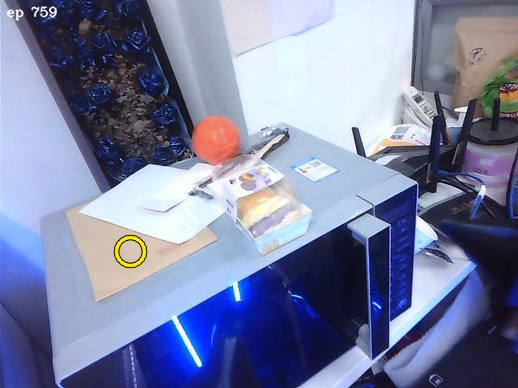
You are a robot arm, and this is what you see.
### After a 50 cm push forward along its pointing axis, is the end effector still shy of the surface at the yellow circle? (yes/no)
no

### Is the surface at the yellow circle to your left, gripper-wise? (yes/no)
yes

